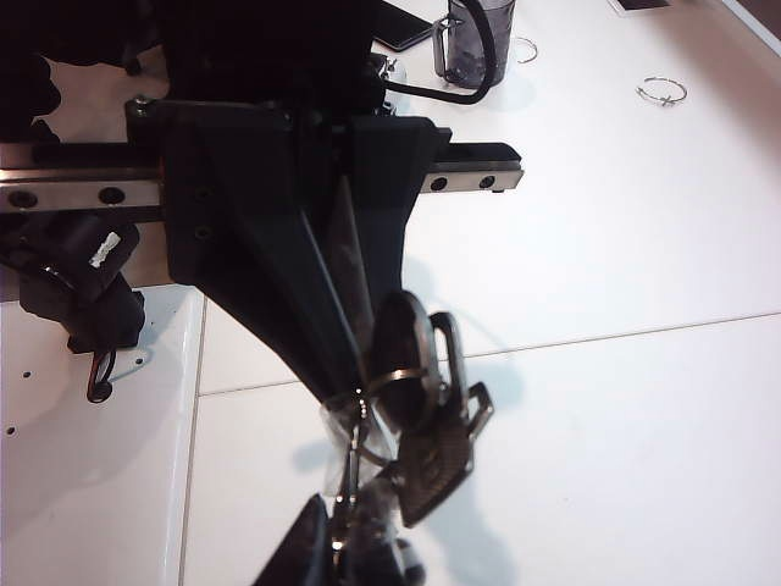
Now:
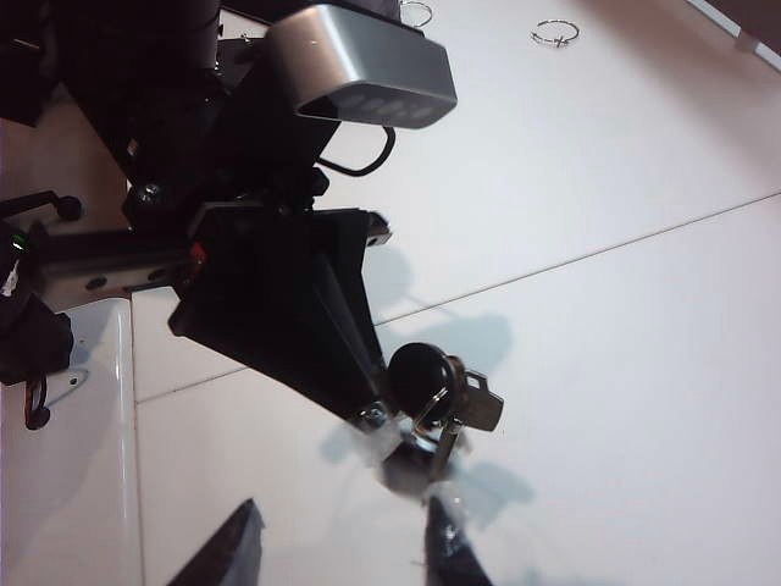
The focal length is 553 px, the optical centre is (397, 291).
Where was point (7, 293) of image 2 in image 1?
[96, 264]
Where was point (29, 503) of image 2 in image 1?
[78, 477]
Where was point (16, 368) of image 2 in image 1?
[86, 337]
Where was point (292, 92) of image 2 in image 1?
moved
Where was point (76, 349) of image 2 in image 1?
[146, 329]
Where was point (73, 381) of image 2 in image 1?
[139, 361]
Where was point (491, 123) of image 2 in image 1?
[586, 173]
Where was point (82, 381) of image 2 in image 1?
[146, 362]
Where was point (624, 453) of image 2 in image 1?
[691, 546]
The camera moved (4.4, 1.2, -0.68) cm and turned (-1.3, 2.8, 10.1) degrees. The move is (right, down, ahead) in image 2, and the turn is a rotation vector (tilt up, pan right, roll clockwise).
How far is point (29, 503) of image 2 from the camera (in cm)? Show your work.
In image 1: (78, 477)
Lens distortion: small
Corrected for the turn = (78, 477) rotated by (1.3, -2.8, -10.1) degrees = (82, 525)
Shift in x = 82 - 29 = 53 px
Pixels from centre = 82 - 397 = -315 px
Depth = (focal length * move right - pixels from centre * move ahead) / shift = (553 * 4.4 - (-315) * (-0.68)) / 53 = (2433.2 - 214.2) / 53 = 2219 / 53 = 41.9 cm
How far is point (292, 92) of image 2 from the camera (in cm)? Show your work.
In image 1: it moved, so can't triangulate
Depth by eye: about 15.3 cm
